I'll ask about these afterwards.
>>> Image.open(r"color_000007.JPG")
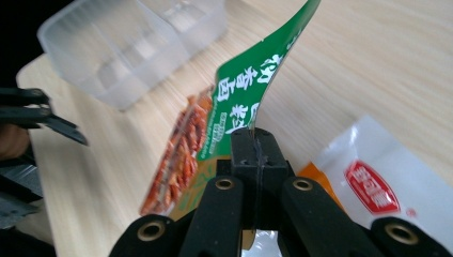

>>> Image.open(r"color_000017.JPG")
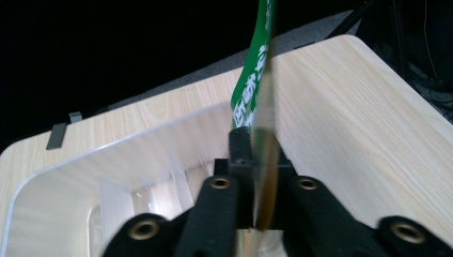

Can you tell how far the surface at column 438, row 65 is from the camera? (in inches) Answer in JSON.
{"estimate_in": 42.2}
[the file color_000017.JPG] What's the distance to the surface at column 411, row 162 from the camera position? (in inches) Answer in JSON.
{"estimate_in": 11.0}
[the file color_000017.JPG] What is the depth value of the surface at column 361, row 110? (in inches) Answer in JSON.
{"estimate_in": 12.7}
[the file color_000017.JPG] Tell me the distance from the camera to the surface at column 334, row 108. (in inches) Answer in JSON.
{"estimate_in": 13.0}
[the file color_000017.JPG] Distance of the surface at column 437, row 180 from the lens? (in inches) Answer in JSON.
{"estimate_in": 10.4}
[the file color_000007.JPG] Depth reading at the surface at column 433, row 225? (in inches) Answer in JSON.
{"estimate_in": 5.3}
